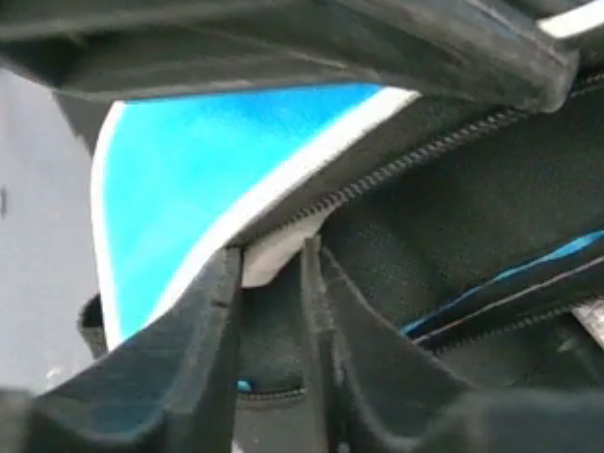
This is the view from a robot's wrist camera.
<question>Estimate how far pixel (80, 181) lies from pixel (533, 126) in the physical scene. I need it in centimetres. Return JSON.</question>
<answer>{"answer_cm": 21.4}</answer>
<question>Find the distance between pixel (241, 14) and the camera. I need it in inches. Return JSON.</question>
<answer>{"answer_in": 4.0}</answer>
